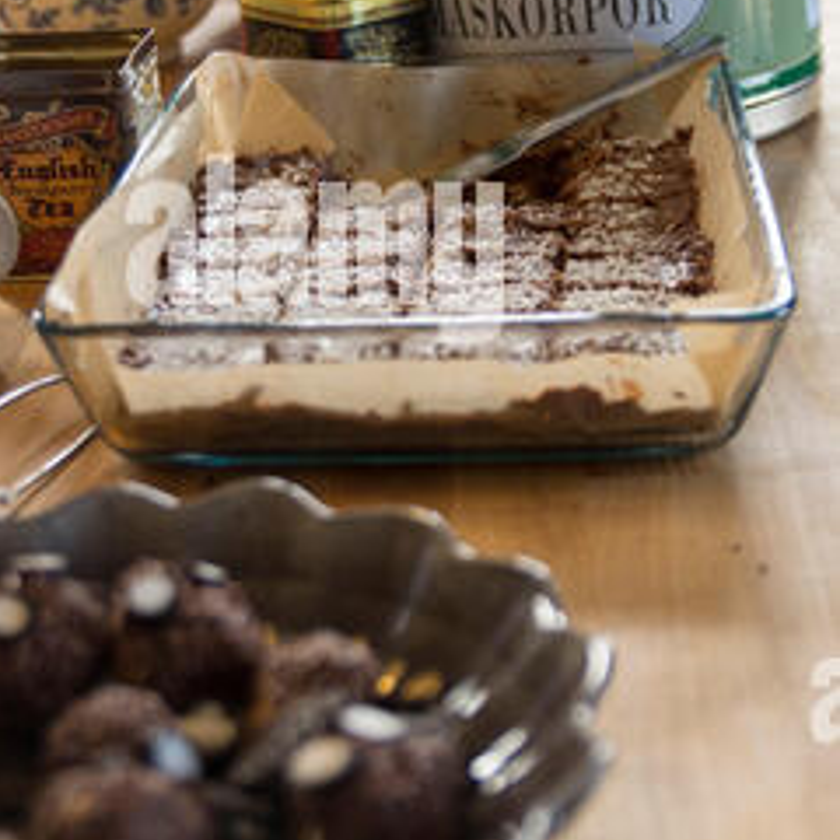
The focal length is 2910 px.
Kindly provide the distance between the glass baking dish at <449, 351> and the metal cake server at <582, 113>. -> 8.4 inches
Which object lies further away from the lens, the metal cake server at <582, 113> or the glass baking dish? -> the metal cake server
